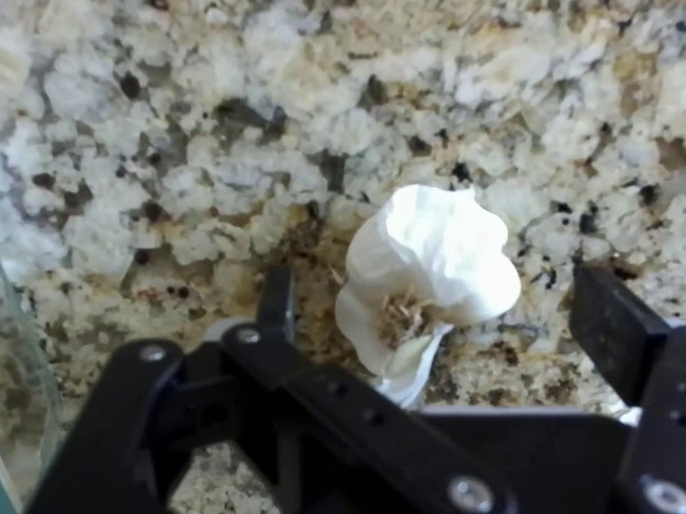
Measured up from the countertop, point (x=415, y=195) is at 0.9 inches.
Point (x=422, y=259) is 1.5 inches above the countertop.
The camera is 6.6 inches above the countertop.
